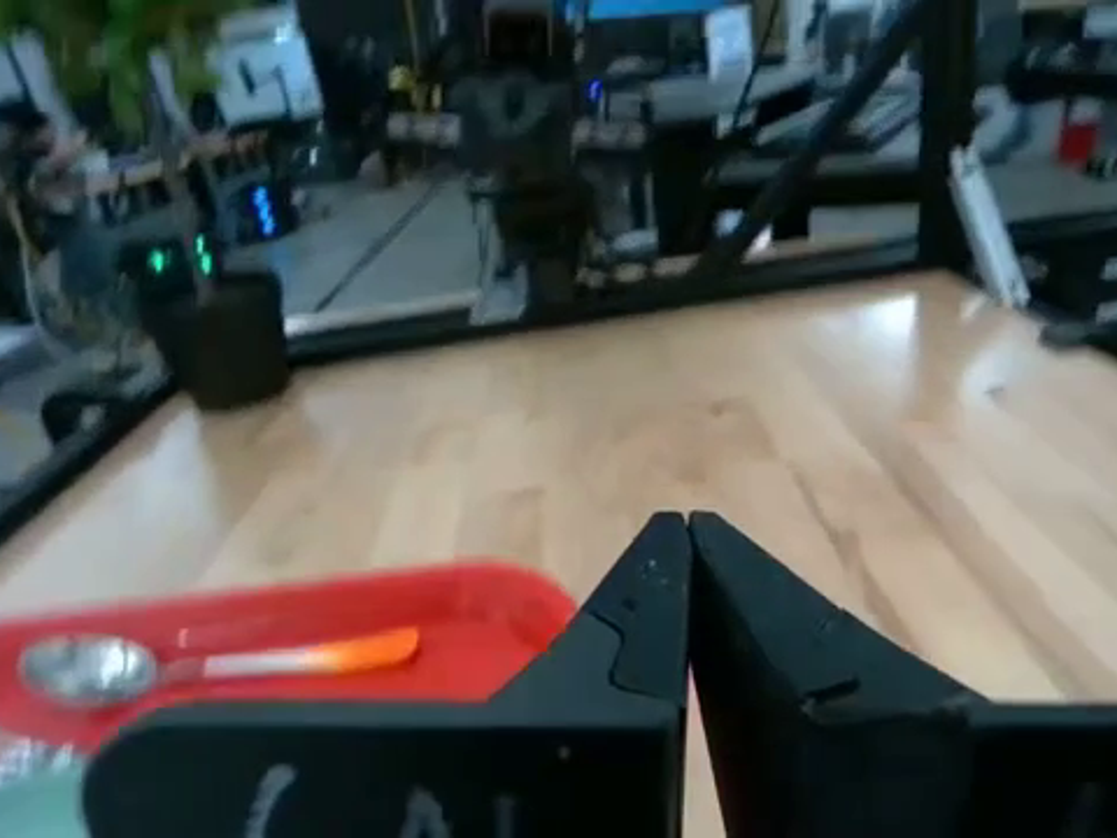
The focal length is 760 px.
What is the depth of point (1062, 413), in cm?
43.8
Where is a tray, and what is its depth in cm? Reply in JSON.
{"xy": [492, 608], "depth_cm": 34.0}
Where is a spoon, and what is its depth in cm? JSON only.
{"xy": [94, 671], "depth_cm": 32.4}
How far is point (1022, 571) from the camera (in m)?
0.323
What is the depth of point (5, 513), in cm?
48.7
